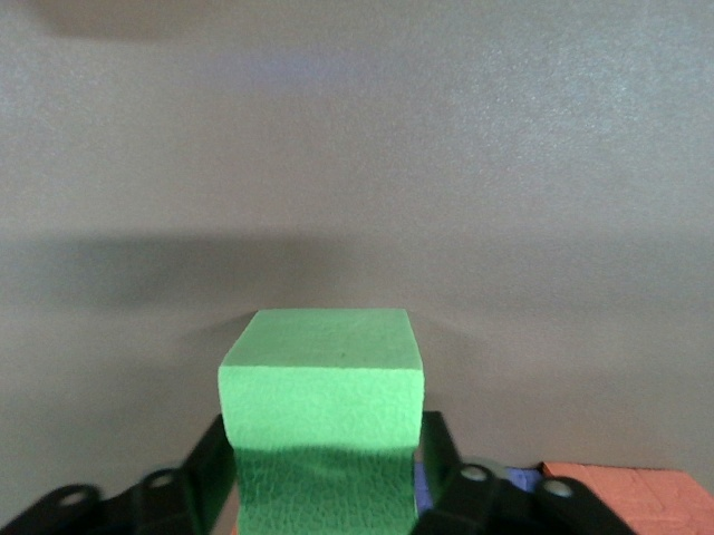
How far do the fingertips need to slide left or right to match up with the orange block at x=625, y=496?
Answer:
11.8 cm right
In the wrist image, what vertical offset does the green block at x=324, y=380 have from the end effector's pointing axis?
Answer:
3.3 cm up
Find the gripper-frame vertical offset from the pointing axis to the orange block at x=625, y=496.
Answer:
3.3 cm down
